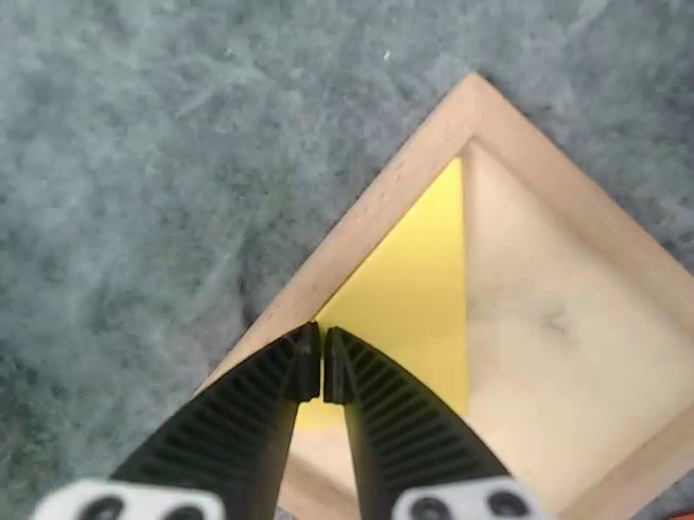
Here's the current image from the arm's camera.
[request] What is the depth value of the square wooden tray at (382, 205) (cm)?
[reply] around 12.9 cm
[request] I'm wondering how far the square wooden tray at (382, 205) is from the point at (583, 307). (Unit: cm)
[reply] around 6.5 cm
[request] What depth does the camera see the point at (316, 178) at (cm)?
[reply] around 12.8 cm
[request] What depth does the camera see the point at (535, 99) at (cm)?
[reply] around 12.1 cm
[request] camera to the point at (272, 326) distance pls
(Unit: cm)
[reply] around 14.2 cm
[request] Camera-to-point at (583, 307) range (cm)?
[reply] around 14.0 cm
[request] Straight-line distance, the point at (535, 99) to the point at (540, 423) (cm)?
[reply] around 9.7 cm
